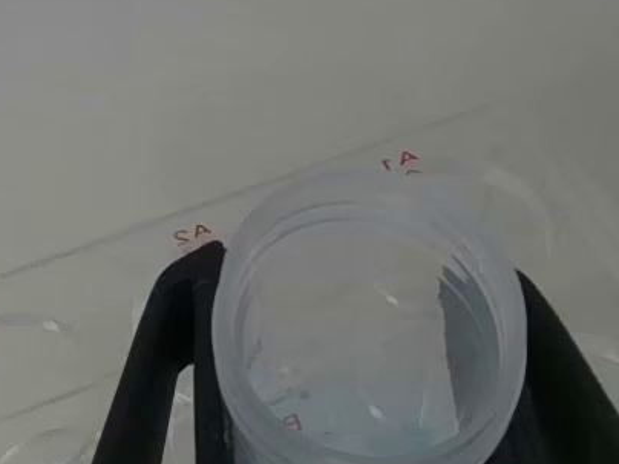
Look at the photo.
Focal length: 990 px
The spot at x=575, y=173 is at a depth of 264 mm.
The spot at x=29, y=205 is at a depth of 259 mm.
The spot at x=98, y=173 is at a depth of 265 mm.
The spot at x=92, y=397 is at a depth of 226 mm.
